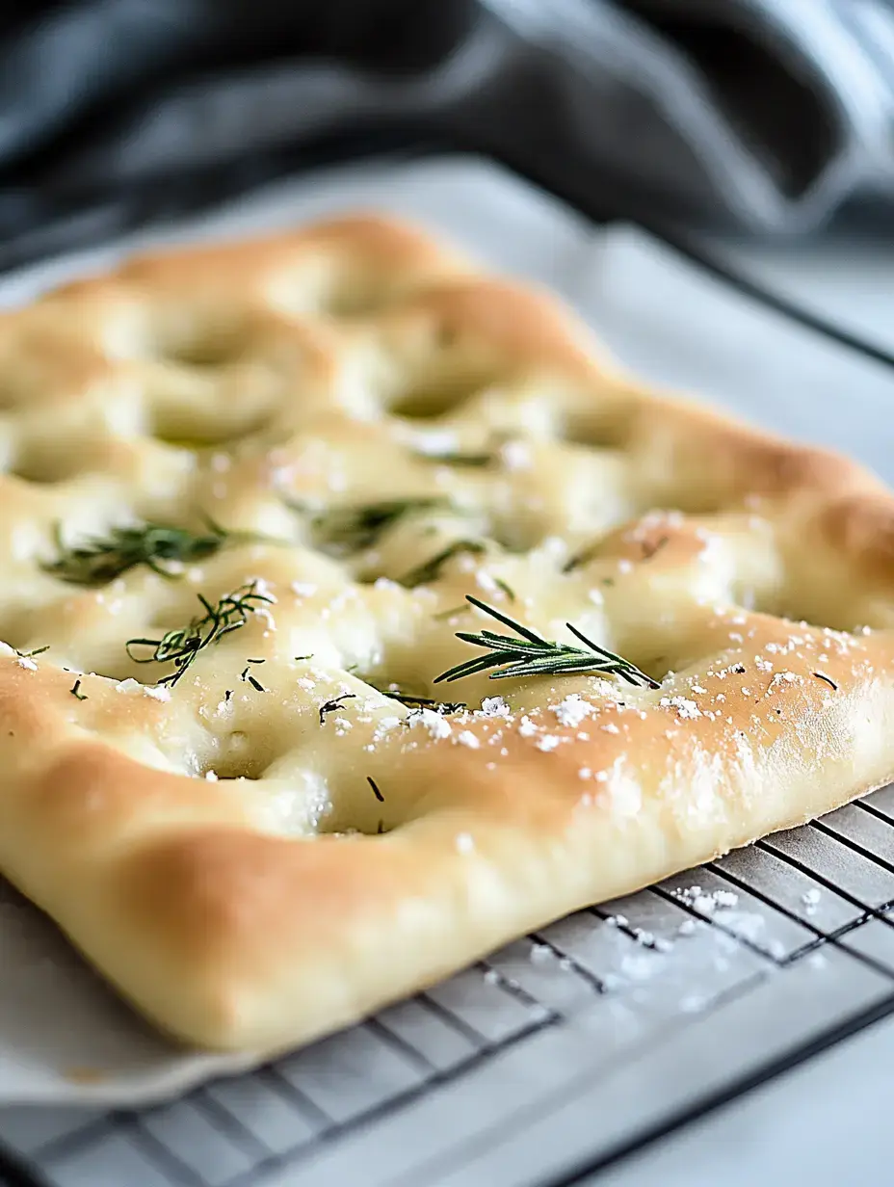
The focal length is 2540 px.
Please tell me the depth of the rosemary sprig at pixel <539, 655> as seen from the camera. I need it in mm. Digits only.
477

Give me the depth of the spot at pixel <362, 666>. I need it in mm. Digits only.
489

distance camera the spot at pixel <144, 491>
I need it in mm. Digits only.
540

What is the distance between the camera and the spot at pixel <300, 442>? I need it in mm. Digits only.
552

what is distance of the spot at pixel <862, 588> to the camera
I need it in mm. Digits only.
515

